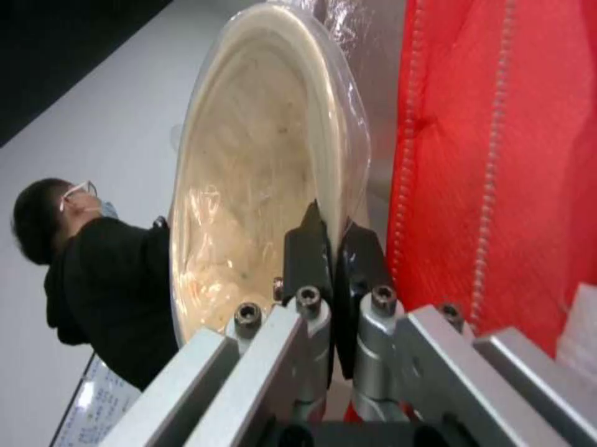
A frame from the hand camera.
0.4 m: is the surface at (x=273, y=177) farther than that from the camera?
No.
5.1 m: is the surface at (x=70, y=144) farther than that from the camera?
No.
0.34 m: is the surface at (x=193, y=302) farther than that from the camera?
No.
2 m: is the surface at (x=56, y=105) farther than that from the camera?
Yes.
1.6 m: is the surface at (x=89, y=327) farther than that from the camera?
No.
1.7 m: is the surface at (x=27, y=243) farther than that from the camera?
No.
